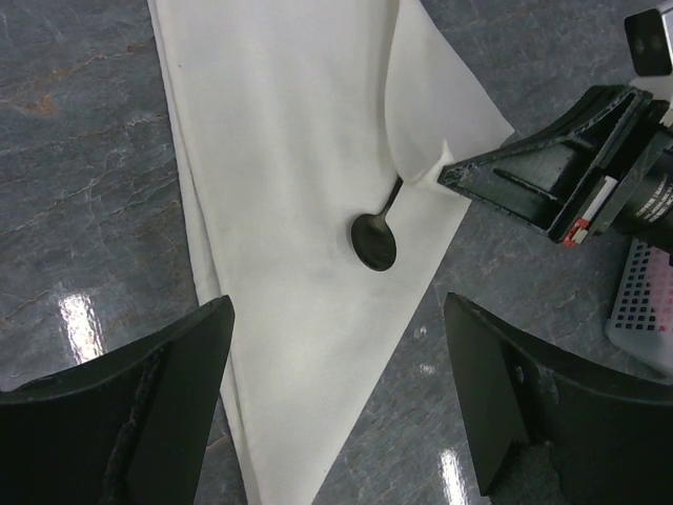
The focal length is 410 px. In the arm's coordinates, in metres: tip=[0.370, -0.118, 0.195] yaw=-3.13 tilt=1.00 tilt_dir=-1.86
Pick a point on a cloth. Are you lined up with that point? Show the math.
Cloth: pixel (305, 100)
Spot straight below the gripper: (240, 289)
Error right in the image ≈ 0.051 m
Error up in the image ≈ 0.154 m
Image right, in the arm's axes = (cos(yaw), sin(yaw)) = (cos(-3.13), sin(-3.13)) = (-1.000, -0.012)
Image up, in the arm's axes = (-sin(yaw), cos(yaw)) = (0.012, -1.000)
Move = error right × image right + error up × image up = 0.051 × (-1.000, -0.012) + 0.154 × (0.012, -1.000) = (-0.049, -0.155) m
Goal = tip + move = (0.370, -0.118) + (-0.049, -0.155) = (0.321, -0.273) m
Length of the move = √((-0.049)² + (-0.155)²) = 0.163 m
Lined up (within 0.02 m)? 0.163 ≥ 0.02, so no
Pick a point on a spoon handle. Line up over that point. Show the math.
Spoon handle: pixel (398, 183)
Spot straight below the gripper: (240, 289)
Error right in the image ≈ 0.141 m
Error up in the image ≈ 0.093 m
Image right, in the arm's axes = (cos(yaw), sin(yaw)) = (cos(-3.13), sin(-3.13)) = (-1.000, -0.012)
Image up, in the arm's axes = (-sin(yaw), cos(yaw)) = (0.012, -1.000)
Move = error right × image right + error up × image up = 0.141 × (-1.000, -0.012) + 0.093 × (0.012, -1.000) = (-0.140, -0.095) m
Goal = tip + move = (0.370, -0.118) + (-0.140, -0.095) = (0.230, -0.213) m
Length of the move = √((-0.140)² + (-0.095)²) = 0.169 m
Already lined up (within 0.02 m)? 0.169 ≥ 0.02, so no
